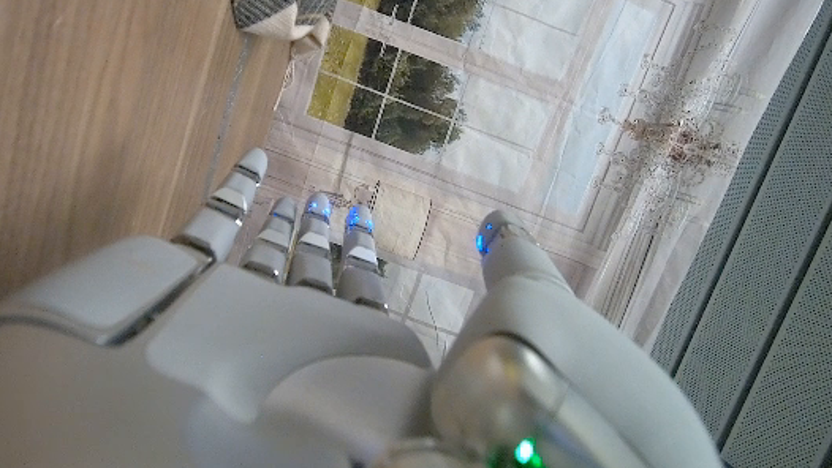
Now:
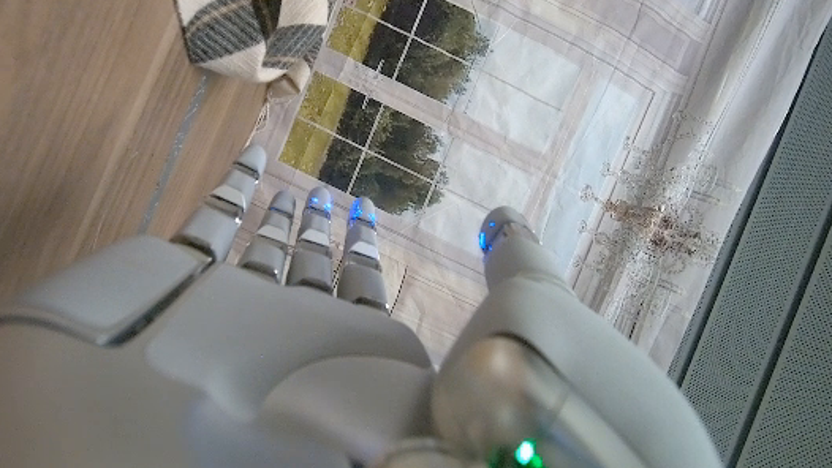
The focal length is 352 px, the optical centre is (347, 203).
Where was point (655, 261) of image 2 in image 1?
[674, 176]
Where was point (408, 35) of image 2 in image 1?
out of view
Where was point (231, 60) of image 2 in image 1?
[269, 22]
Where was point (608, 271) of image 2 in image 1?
[625, 188]
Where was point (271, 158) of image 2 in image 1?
[299, 113]
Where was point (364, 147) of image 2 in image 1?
[385, 93]
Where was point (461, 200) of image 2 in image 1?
[480, 134]
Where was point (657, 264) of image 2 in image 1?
[676, 178]
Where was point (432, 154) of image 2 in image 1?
[450, 93]
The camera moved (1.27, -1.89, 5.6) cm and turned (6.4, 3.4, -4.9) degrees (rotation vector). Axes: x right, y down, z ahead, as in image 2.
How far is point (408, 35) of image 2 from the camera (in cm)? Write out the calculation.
In image 1: out of view, so can't triangulate
Estimated depth ≈ 59.2 cm
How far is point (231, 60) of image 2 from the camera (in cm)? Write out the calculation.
In image 1: (269, 22)
Lens distortion: small, but non-square pixels can throw off triangulation
Estimated depth ≈ 27.8 cm
